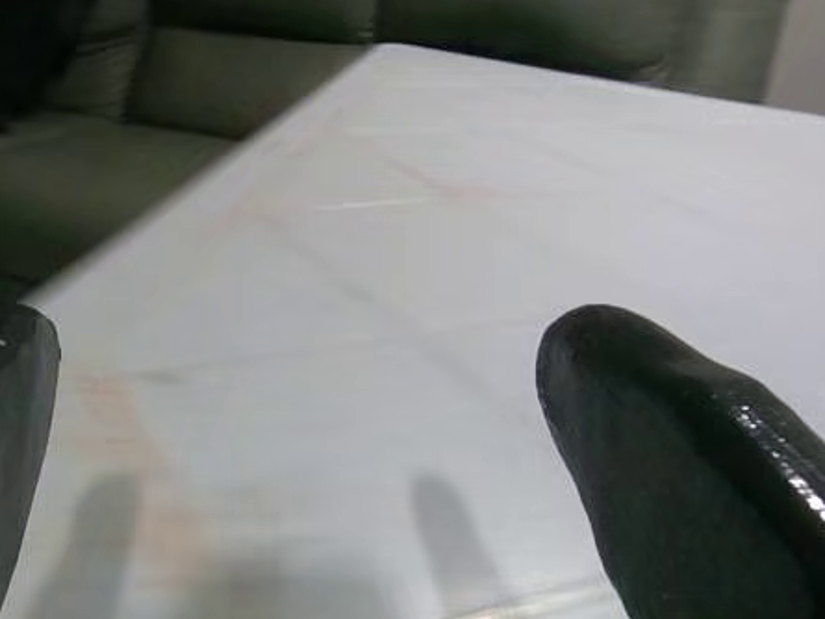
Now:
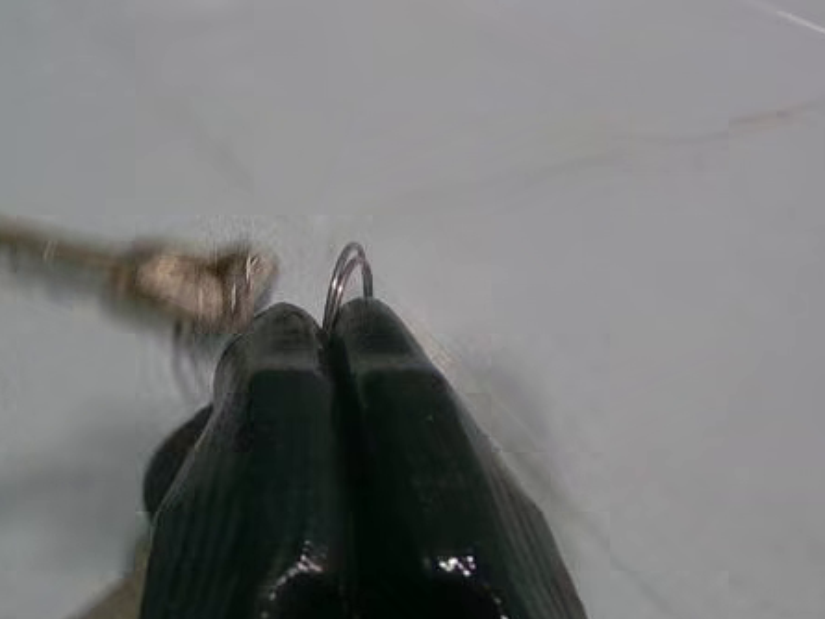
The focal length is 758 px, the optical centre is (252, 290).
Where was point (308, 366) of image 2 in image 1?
on the gripper
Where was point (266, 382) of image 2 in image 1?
on the gripper
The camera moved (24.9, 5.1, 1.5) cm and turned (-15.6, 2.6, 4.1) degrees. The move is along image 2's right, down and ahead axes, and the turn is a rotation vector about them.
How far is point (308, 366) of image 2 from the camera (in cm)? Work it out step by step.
Same point in image 1: it moves with the camera, so can't triangulate
Depth ≈ 7.5 cm
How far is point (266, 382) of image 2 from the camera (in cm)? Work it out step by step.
Same point in image 1: it moves with the camera, so can't triangulate
Depth ≈ 7.0 cm
